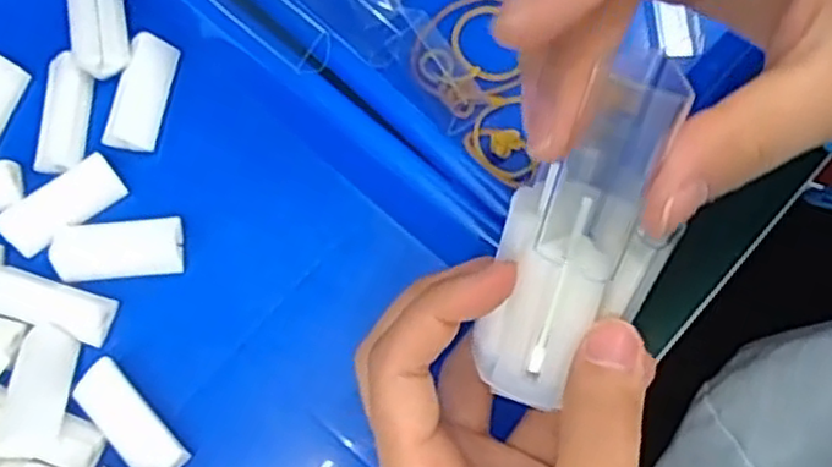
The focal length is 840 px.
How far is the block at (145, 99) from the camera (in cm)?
33.5
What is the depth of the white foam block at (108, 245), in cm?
31.8
